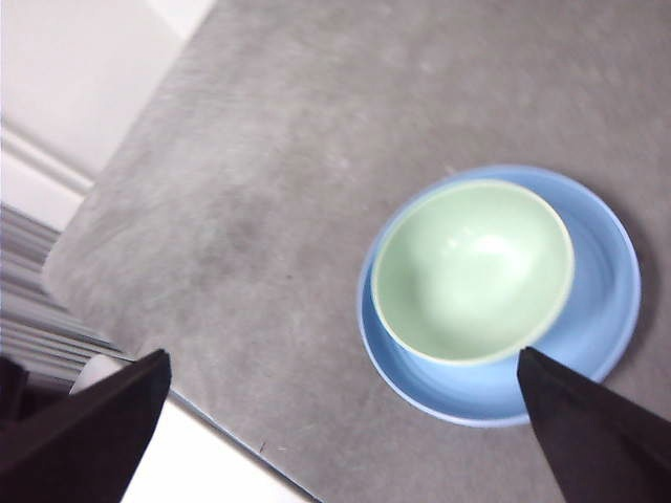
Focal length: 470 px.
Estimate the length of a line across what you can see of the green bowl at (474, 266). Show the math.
Real span ≈ 13.9 cm
Edges: (372, 272), (572, 272)
Span in pixels = 572 - 372 = 200 px
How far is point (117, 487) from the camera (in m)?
0.10
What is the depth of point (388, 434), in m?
0.36
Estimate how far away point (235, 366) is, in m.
0.46
